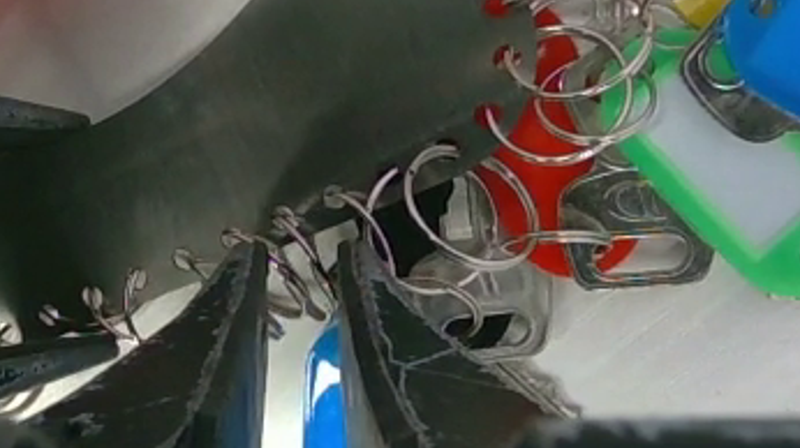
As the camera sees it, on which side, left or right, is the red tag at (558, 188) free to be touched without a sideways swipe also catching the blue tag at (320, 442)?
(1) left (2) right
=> (2) right
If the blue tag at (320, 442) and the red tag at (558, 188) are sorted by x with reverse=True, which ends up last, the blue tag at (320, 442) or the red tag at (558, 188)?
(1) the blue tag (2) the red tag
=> (1) the blue tag
